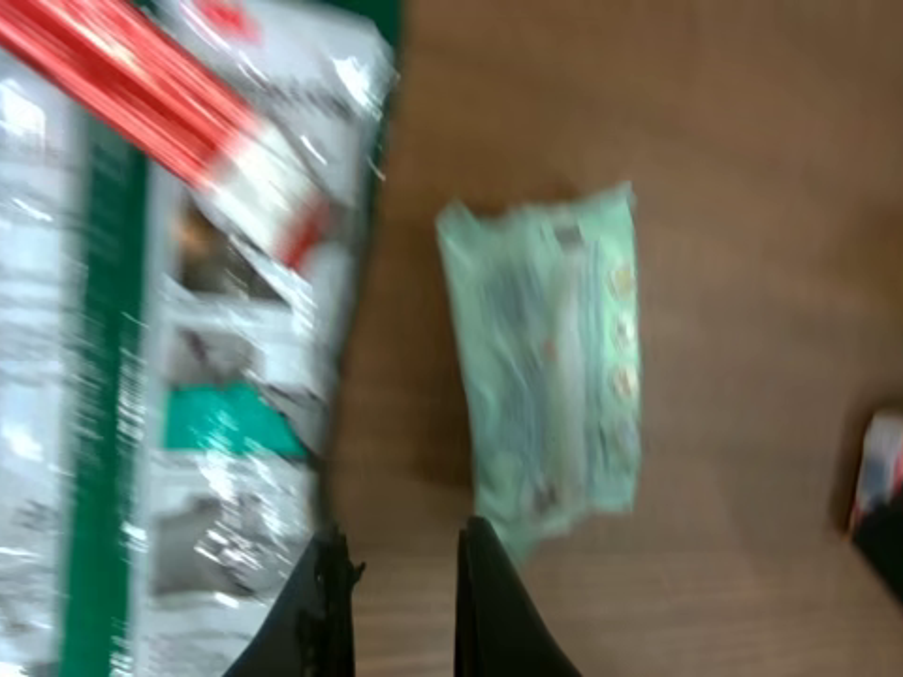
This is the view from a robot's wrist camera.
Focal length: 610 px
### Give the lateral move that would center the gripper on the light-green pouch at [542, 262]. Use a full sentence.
Seen from the wrist camera, the light-green pouch is offset from the fingertips by 4.0 cm to the right.

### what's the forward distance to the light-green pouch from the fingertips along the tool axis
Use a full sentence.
The approach depth from the fingertips to the light-green pouch is about 11.8 cm.

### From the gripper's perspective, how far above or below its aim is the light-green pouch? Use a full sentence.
Viewed through the wrist-mounted camera, the light-green pouch is displaced vertically from the gripper's boresight by 0.7 cm up.

